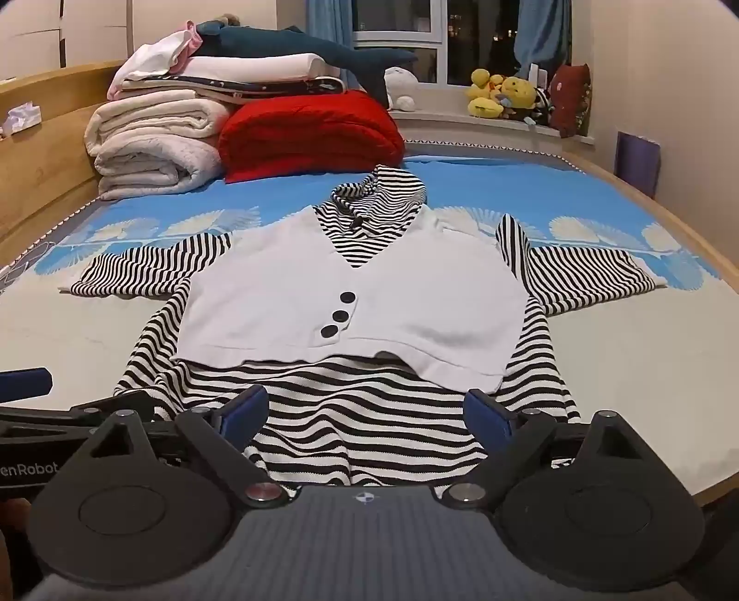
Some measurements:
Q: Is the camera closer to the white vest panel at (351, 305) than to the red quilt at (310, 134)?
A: Yes
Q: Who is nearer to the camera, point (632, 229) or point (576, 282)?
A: Point (576, 282)
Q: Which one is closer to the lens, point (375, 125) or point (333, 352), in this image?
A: Point (333, 352)
